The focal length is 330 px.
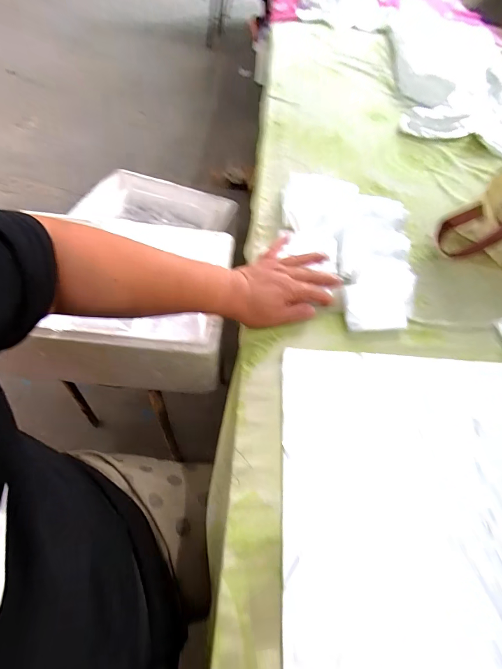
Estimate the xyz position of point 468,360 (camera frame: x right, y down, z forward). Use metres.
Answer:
(0.289, 0.034, 0.437)

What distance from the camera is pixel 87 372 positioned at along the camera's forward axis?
1.864ft

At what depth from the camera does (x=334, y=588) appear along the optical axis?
0.986ft

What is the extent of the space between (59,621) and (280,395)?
288mm

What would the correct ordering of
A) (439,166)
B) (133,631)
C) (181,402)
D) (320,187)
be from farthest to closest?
(181,402), (439,166), (320,187), (133,631)

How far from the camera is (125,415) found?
3.378ft

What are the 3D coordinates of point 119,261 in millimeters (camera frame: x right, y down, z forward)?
(-144, -80, 361)

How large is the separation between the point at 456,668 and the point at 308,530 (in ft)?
0.49

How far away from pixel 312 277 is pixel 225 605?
37.6 centimetres

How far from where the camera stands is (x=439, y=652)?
278mm

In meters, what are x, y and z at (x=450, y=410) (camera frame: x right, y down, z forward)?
(0.239, 0.092, 0.395)

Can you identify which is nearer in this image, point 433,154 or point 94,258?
point 94,258

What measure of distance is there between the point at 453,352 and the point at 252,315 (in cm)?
27.7

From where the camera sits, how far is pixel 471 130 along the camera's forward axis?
787 mm

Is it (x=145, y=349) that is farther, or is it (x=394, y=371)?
(x=145, y=349)

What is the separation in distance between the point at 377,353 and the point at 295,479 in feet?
0.64

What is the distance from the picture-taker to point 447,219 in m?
0.52

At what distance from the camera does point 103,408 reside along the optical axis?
3.305ft

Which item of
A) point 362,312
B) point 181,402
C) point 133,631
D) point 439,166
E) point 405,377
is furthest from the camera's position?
point 181,402

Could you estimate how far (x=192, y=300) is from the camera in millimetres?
398

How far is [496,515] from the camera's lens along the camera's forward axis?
0.34 metres

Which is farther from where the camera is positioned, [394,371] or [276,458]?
[394,371]

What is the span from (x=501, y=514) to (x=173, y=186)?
1364 mm
